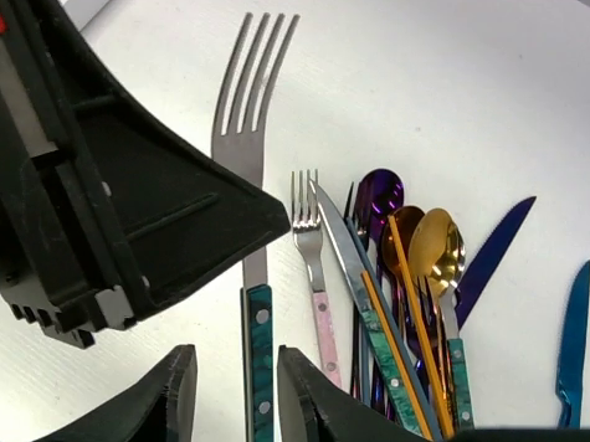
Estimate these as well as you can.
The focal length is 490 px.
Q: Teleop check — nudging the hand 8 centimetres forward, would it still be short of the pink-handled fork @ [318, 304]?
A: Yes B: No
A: A
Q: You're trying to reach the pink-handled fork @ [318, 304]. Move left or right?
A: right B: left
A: A
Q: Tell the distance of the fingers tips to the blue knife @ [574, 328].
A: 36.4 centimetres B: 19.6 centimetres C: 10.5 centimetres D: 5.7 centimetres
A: A
